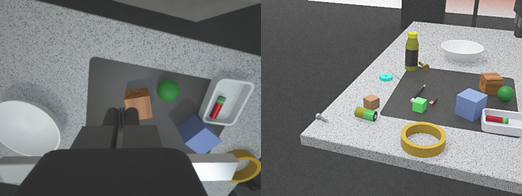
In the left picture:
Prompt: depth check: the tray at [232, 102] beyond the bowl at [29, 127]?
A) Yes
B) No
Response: B

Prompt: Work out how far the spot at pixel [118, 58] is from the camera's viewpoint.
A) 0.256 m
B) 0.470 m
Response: A

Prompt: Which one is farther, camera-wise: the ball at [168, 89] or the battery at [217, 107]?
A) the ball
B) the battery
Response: B

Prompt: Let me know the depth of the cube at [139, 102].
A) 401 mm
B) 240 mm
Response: B

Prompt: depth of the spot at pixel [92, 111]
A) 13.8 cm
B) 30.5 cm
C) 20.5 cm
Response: B

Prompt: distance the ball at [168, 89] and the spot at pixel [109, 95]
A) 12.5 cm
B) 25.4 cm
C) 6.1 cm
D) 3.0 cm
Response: A

